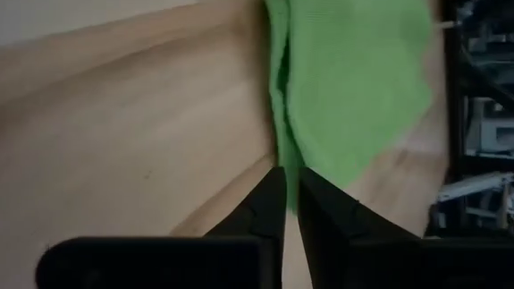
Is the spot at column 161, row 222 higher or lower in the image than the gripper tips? lower
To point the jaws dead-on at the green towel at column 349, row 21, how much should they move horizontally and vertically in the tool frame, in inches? 2.3 in to the right; 2.3 in up
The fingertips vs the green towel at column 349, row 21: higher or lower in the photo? lower
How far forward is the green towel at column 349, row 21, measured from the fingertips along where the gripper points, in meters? approximately 0.162 m
